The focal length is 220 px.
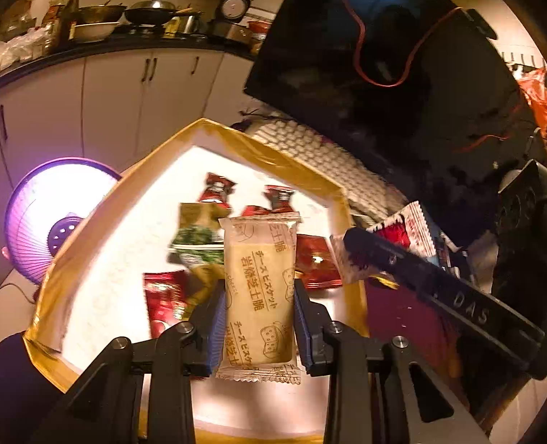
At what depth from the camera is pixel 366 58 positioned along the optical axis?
291 mm

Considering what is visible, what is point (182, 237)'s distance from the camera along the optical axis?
17.0 cm

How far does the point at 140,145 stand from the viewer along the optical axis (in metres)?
1.122

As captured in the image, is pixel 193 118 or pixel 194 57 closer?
pixel 194 57

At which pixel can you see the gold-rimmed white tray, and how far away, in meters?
(90, 244), 0.120 meters

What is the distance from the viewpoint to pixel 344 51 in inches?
11.82

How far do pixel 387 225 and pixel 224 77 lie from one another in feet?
5.705

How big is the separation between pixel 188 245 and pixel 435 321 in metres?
0.426

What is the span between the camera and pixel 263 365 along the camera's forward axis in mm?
100

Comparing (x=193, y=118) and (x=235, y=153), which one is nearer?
(x=235, y=153)

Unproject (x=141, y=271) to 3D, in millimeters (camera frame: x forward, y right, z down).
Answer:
(150, -104, 39)

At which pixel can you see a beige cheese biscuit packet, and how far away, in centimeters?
(259, 287), 10.6 centimeters

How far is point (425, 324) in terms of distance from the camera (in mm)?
278

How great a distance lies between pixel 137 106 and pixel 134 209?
109.3cm

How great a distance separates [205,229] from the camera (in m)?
0.176

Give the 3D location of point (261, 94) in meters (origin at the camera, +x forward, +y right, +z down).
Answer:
(0.404, -0.022, -0.263)

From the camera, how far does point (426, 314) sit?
0.977 ft

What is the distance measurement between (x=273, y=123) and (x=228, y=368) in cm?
39.1

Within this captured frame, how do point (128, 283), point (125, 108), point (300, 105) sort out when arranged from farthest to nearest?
point (125, 108) > point (300, 105) > point (128, 283)
